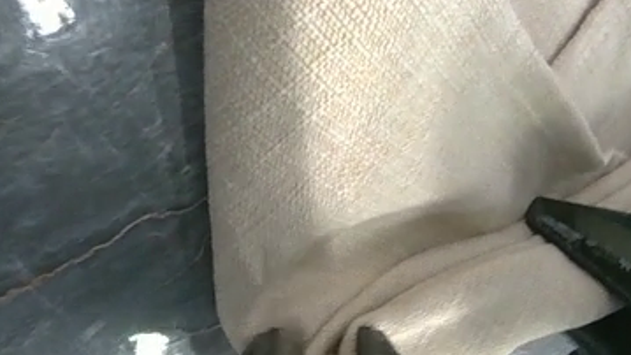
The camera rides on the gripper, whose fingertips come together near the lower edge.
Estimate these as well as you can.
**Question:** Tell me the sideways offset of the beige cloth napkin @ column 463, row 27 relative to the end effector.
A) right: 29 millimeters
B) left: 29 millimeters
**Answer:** A)

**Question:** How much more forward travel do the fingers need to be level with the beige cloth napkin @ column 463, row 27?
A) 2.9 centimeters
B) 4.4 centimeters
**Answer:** B)

